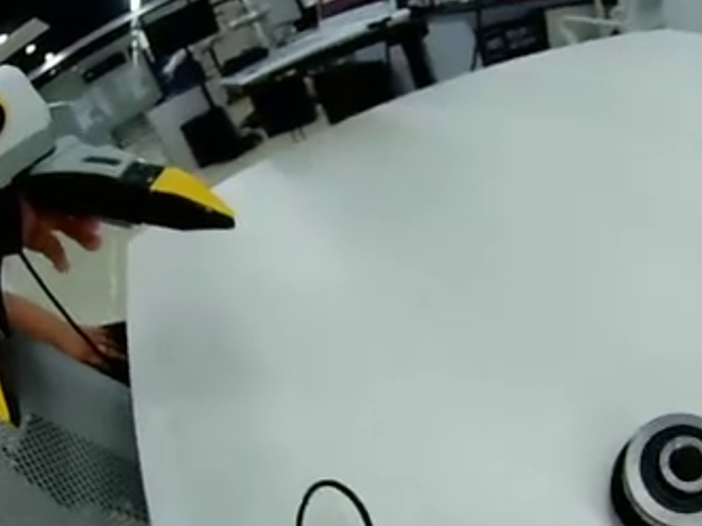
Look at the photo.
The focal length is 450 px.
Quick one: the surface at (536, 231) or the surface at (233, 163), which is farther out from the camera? The surface at (233, 163) is further away.
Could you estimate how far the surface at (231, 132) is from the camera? About 12.6 ft.
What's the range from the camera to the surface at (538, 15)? The depth is 6.1 ft.
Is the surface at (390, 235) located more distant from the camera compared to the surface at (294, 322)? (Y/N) Y.
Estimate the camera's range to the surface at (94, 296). 8.0 ft or so.
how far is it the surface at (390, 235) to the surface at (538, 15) They're about 7.2 ft apart.
